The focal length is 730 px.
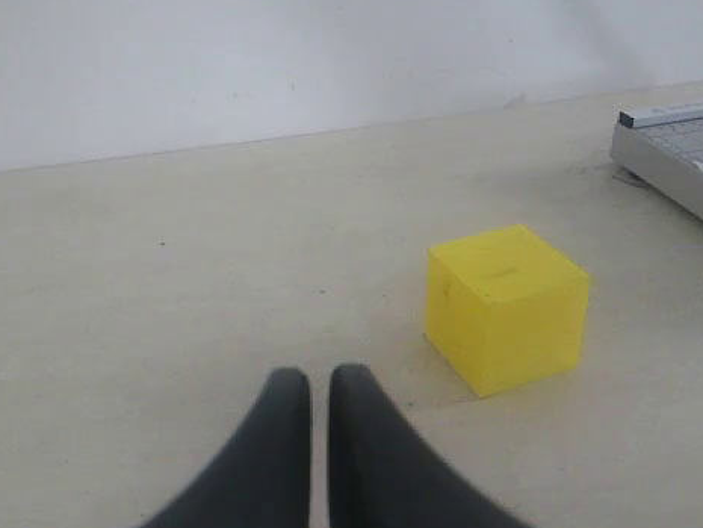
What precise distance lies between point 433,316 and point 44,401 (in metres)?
0.22

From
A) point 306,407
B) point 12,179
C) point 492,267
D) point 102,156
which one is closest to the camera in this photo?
point 306,407

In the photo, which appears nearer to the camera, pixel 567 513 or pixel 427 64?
pixel 567 513

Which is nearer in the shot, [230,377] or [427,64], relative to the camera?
[230,377]

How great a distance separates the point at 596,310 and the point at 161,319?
0.867ft

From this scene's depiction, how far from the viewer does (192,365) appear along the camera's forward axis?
0.41 meters

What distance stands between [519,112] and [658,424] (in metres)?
0.40

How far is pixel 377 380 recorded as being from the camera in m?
0.40

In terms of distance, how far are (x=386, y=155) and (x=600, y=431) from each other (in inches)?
13.04

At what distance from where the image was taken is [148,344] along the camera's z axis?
422mm

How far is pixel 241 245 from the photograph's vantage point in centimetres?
51.0

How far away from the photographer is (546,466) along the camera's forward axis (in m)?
0.35

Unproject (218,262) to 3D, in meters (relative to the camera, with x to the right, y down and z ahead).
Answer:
(-0.091, -0.001, 0.491)

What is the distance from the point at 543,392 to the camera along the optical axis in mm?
393

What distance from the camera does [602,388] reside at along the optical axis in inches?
15.62

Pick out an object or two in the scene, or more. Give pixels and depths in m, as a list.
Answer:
- cube (507,307): 0.366 m

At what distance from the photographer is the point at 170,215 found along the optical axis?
0.54 m

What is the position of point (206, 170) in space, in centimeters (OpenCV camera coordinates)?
(-12.3, -7.9, 60.7)
